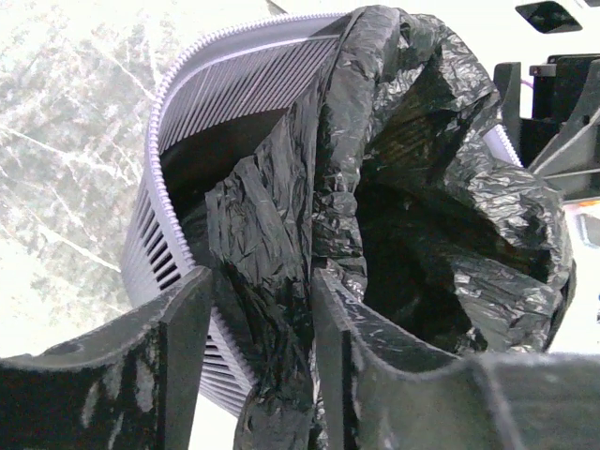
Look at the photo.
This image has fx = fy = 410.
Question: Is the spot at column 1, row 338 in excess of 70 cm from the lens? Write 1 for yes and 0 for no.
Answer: 0

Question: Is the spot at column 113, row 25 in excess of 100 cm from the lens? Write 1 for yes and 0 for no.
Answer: 0

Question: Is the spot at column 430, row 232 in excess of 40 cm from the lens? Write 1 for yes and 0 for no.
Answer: 0

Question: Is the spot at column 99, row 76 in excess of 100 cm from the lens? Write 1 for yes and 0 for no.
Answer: 0

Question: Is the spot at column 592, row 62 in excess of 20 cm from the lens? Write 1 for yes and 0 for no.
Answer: 1

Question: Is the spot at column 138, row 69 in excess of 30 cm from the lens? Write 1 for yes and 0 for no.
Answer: 1

